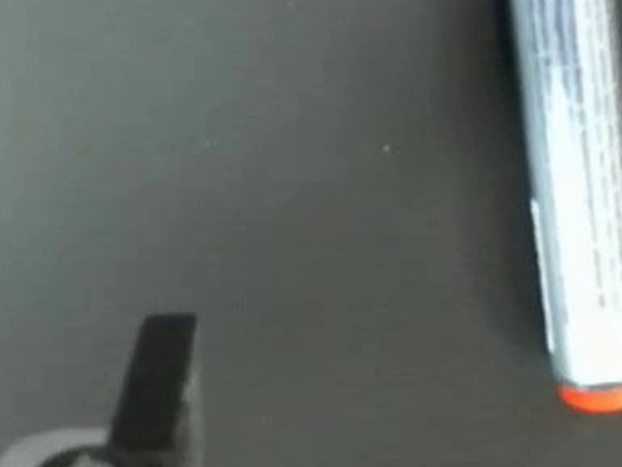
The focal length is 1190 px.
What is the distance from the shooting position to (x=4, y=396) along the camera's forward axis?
230mm

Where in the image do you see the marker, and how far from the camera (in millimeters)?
(575,110), 205 millimeters

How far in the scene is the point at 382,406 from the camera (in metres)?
0.24

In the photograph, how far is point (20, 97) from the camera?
20.8 cm

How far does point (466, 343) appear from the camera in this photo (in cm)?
24.0

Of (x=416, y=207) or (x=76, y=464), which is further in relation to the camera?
(x=416, y=207)

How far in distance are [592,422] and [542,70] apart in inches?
3.38

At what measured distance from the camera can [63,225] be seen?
0.22m

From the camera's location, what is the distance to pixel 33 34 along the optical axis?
0.20 metres

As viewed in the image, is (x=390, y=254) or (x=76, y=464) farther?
(x=390, y=254)

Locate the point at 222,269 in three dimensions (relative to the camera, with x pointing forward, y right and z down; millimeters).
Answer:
(226, -17, 7)

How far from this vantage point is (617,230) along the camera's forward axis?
8.52 inches

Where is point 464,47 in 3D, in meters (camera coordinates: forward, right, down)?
(0.216, 0.028, -0.034)

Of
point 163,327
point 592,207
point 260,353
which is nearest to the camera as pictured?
point 163,327

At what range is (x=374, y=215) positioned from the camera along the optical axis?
0.742 ft

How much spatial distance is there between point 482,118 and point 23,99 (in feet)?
0.27

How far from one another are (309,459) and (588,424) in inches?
2.36

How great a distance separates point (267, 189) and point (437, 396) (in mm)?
59
